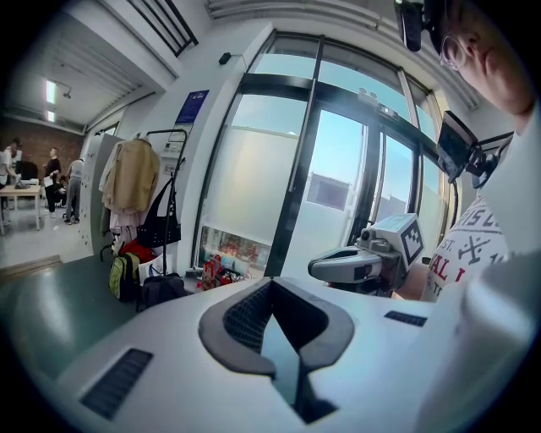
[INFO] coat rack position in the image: column 168, row 130
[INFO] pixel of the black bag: column 161, row 226
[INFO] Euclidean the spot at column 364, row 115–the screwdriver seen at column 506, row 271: No screwdriver visible
